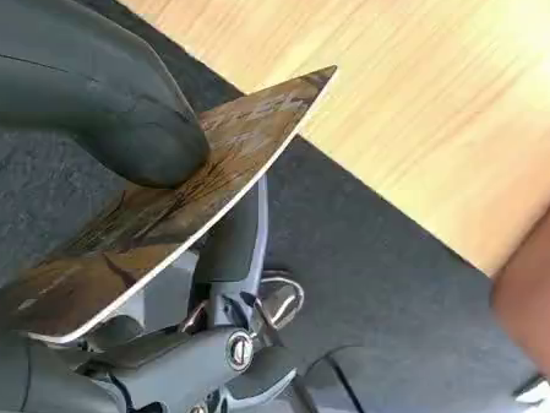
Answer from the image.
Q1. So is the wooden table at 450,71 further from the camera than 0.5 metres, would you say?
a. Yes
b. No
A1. b

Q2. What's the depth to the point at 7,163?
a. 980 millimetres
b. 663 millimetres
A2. a

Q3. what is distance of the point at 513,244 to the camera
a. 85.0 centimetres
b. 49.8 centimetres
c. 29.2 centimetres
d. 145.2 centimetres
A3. b

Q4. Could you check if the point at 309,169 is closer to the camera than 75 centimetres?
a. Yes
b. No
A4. b

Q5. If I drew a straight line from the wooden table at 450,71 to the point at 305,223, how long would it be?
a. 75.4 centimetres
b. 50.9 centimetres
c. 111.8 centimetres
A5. c

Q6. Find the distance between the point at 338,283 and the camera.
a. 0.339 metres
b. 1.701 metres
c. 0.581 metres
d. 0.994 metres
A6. b

